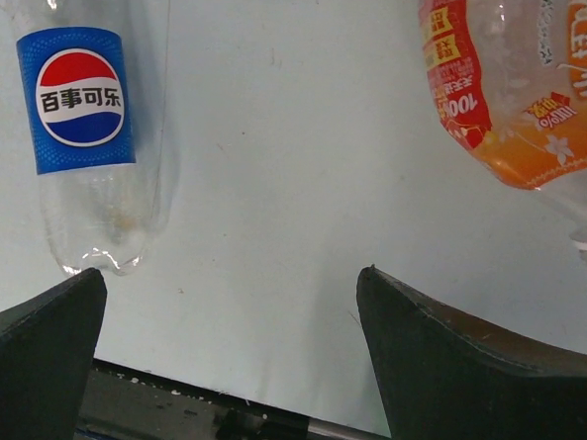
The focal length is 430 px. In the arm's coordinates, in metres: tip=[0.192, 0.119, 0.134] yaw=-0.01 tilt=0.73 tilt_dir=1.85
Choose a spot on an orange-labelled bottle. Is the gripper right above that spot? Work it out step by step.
Orange-labelled bottle: at (540, 76)
Spot straight below the gripper: (282, 214)
Gap right in the picture: about 0.122 m
Gap up in the picture: about 0.073 m
Picture right, in the arm's axes = (cos(yaw), sin(yaw)) = (cos(-0.01), sin(-0.01)) = (1.000, -0.010)
Picture up, in the arm's axes = (-sin(yaw), cos(yaw)) = (0.010, 1.000)
Move = gap right * picture right + gap up * picture up = 0.122 * (1.000, -0.010) + 0.073 * (0.010, 1.000) = (0.123, 0.072) m
Goal = tip + move = (0.192, 0.119) + (0.123, 0.072) = (0.315, 0.191) m
Distance to move = sqrt(0.123^2 + 0.072^2) = 0.143 m
Lined up (within 0.02 m)? 0.143 >= 0.02, so no
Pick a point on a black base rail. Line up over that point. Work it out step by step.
Black base rail: at (135, 402)
Spot straight below the gripper: (282, 214)
Gap right in the picture: about -0.112 m
Gap up in the picture: about -0.149 m
Picture right, in the arm's axes = (cos(yaw), sin(yaw)) = (cos(-0.01), sin(-0.01)) = (1.000, -0.010)
Picture up, in the arm's axes = (-sin(yaw), cos(yaw)) = (0.010, 1.000)
Move = gap right * picture right + gap up * picture up = -0.112 * (1.000, -0.010) + (-0.149) * (0.010, 1.000) = (-0.113, -0.148) m
Goal = tip + move = (0.192, 0.119) + (-0.113, -0.148) = (0.079, -0.029) m
Distance to move = sqrt((-0.113)^2 + (-0.148)^2) = 0.186 m
Lined up before moving (within 0.02 m)? 0.186 >= 0.02, so no
